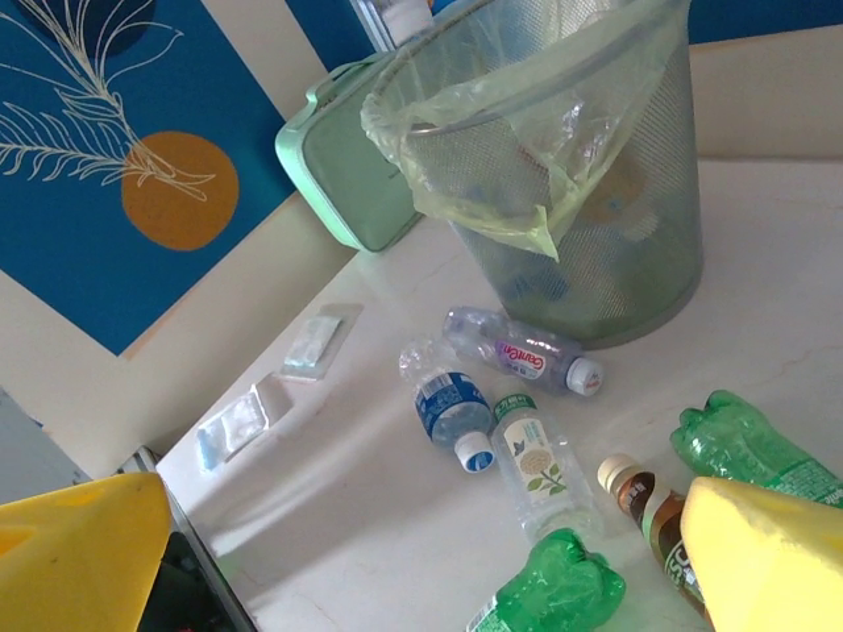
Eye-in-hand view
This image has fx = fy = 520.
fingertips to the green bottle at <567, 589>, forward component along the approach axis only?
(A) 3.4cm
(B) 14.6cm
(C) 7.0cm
B
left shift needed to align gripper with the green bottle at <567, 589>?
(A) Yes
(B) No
B
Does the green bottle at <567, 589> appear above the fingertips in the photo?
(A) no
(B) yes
A
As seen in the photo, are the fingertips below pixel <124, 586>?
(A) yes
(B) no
B
